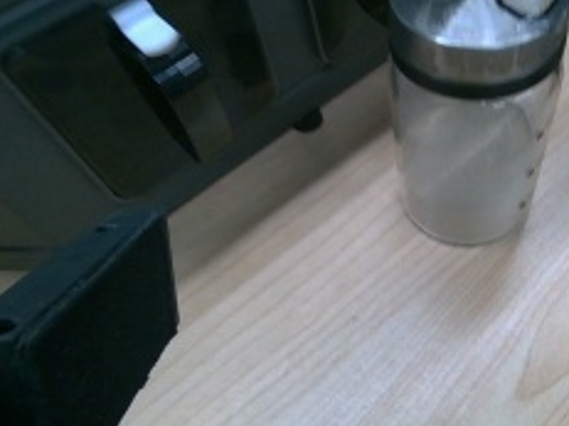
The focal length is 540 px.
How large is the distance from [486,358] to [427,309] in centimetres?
2.9

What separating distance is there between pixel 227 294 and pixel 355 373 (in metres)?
0.065

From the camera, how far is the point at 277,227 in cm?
24.3

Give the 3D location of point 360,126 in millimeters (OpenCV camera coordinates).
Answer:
(39, -43, 265)

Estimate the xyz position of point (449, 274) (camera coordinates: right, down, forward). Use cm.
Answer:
(6.7, 2.5, 20.9)

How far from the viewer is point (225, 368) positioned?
21.3 centimetres

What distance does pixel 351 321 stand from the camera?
20.9 centimetres

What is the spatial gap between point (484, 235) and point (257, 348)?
10.0cm

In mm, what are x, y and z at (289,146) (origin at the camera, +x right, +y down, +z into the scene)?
(3, -33, 268)

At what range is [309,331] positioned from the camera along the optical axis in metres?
0.211

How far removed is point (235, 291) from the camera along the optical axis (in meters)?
0.230

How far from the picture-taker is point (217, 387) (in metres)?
0.209

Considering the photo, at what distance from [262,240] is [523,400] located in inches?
4.88

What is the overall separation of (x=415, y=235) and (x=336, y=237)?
34mm

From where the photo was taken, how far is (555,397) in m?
0.174

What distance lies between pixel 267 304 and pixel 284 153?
80 millimetres

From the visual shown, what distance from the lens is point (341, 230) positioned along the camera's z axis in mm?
233

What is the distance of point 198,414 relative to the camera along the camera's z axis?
0.675 ft
